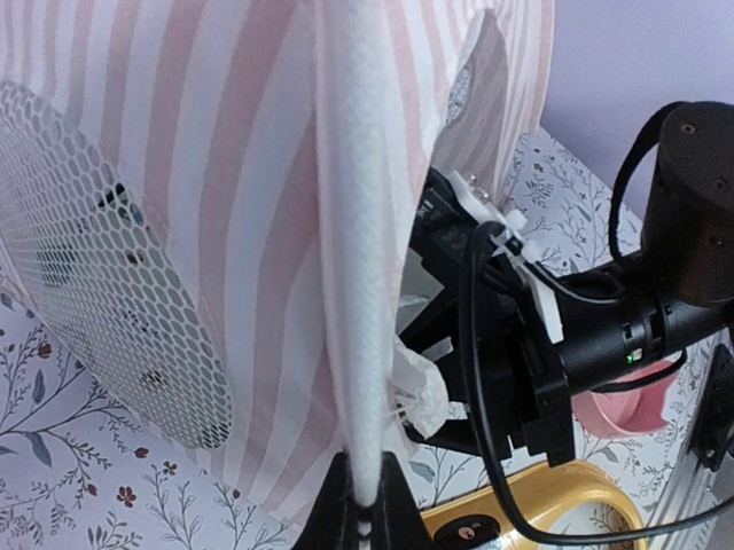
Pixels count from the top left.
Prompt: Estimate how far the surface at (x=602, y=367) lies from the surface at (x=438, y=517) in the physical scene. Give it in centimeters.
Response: 19.9 cm

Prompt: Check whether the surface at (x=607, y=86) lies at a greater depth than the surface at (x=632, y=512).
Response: yes

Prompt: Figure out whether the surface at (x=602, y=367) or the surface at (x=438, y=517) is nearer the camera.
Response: the surface at (x=602, y=367)

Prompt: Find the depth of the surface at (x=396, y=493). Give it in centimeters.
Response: 7.1 cm

